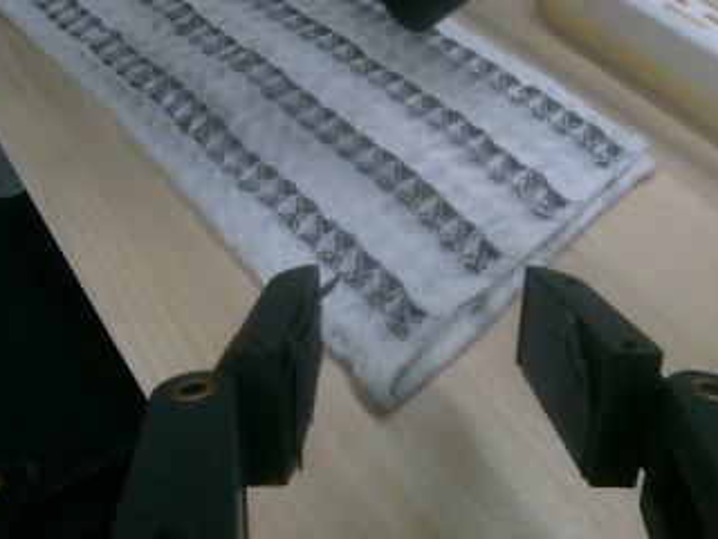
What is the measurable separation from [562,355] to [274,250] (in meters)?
0.101

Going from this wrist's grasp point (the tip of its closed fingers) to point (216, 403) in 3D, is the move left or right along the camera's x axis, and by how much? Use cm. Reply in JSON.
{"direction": "left", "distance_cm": 3.1}

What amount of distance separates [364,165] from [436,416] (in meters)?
0.092

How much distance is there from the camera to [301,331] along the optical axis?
0.079 m

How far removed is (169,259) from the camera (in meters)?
0.157

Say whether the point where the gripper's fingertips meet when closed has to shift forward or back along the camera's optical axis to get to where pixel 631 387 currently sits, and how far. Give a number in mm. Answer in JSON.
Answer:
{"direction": "back", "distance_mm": 44}

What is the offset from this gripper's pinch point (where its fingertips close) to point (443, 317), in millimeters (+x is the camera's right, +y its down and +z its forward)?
(12, 8, 34)

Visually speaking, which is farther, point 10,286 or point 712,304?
point 10,286

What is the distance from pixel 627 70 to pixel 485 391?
160 mm

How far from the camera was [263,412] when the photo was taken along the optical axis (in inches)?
2.78

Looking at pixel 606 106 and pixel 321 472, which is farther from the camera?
pixel 606 106

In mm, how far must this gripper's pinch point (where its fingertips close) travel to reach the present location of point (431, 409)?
38

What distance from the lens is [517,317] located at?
0.146 metres

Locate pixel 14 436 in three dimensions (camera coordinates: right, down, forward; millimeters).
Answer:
(-140, 68, 203)

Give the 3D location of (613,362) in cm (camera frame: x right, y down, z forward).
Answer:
(3.6, 1.3, 6.7)

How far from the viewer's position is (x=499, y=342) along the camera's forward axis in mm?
142

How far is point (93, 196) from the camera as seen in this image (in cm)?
17.0

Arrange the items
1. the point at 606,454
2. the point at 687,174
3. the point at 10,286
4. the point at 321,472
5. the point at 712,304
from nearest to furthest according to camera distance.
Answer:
the point at 606,454
the point at 321,472
the point at 712,304
the point at 687,174
the point at 10,286

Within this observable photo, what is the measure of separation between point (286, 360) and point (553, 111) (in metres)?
0.166

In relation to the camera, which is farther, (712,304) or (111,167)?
(111,167)

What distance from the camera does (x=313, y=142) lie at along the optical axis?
18.3 cm

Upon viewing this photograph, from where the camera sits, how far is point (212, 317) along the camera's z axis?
0.480 ft

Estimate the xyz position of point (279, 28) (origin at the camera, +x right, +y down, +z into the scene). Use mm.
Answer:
(-35, -108, 219)

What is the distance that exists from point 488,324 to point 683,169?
0.339 feet

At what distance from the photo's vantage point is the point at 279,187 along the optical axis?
171 millimetres

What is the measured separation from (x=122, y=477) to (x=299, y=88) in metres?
0.168

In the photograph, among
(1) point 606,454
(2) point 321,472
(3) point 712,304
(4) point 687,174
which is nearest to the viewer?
(1) point 606,454
